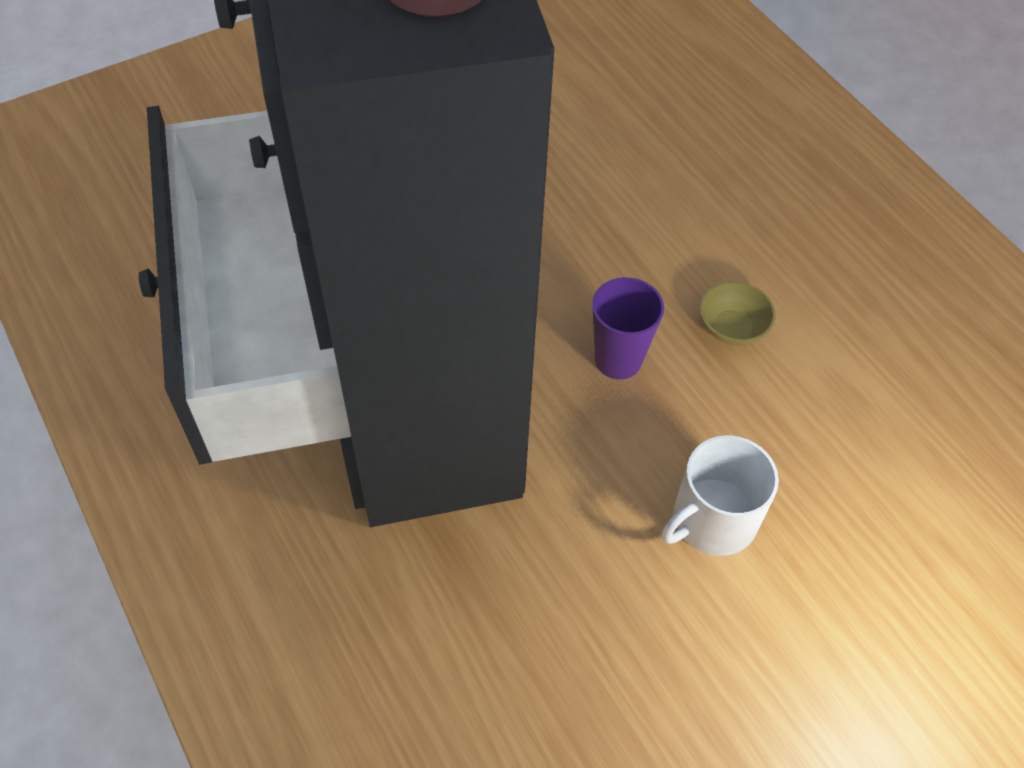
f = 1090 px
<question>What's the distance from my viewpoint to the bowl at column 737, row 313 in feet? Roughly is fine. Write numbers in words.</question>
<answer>Four feet</answer>
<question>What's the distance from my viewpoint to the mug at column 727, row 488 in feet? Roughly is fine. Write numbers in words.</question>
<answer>Four feet</answer>
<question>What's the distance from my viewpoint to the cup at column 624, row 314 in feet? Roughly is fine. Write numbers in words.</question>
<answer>Four feet</answer>
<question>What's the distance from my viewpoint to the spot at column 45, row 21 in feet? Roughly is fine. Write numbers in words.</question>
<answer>Nine feet</answer>
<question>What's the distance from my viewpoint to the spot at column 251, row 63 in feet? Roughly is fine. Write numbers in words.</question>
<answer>Five feet</answer>
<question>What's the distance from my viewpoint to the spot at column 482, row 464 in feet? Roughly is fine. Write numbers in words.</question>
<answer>Four feet</answer>
